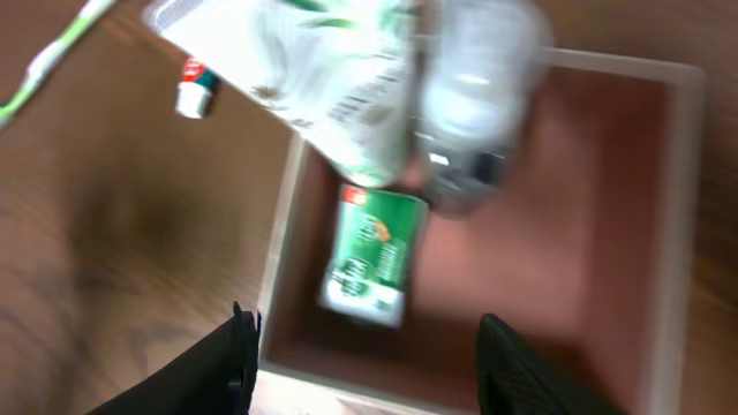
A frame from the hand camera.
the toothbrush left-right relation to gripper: left
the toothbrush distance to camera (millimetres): 334
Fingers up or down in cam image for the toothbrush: up
